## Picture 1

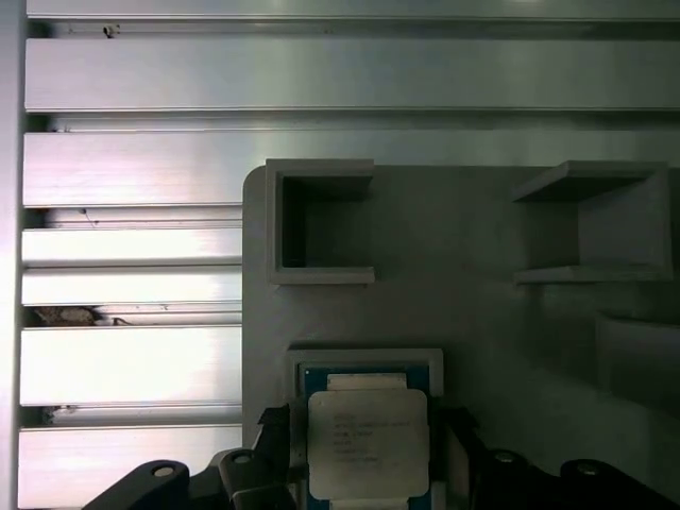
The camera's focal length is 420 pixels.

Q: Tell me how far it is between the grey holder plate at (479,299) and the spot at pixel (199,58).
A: About 152 mm apart.
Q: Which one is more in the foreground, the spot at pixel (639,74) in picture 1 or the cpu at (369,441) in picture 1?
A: It looks like the cpu at (369,441) in picture 1 is nearer.
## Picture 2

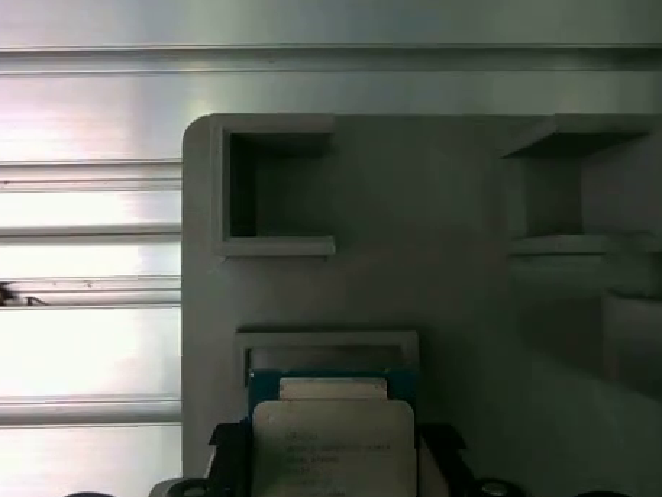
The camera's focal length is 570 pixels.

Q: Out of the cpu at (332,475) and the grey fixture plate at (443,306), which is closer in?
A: That's the cpu.
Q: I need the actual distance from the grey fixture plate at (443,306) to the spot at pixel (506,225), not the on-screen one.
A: It comes to 34 mm.
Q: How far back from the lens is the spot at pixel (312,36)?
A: 198 mm or so.
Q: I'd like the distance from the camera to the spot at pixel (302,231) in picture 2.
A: Around 190 mm.
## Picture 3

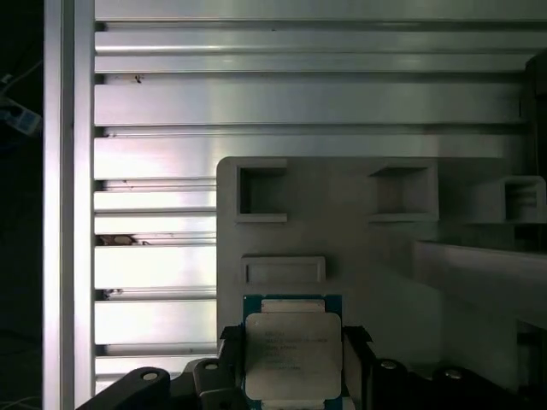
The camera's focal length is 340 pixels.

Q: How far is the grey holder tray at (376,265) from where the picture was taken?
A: Somewhere near 242 mm.
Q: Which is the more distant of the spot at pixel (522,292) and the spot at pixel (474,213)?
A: Looks like the spot at pixel (474,213).
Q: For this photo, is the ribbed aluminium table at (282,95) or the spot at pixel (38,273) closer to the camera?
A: The ribbed aluminium table at (282,95) is closer to the camera.
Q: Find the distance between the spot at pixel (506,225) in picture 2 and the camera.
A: 195 mm or so.
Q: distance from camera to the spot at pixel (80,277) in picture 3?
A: It's 243 mm away.
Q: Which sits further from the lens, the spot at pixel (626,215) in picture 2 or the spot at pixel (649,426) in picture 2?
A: It's the spot at pixel (649,426) in picture 2.
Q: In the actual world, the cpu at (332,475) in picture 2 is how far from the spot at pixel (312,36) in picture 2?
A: Estimated: 141 mm.
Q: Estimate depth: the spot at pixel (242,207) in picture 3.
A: Depth: 210 mm.
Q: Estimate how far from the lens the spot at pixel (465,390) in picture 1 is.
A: It's roughly 165 mm from the lens.
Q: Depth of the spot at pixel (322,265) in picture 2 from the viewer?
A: Maybe 191 mm.
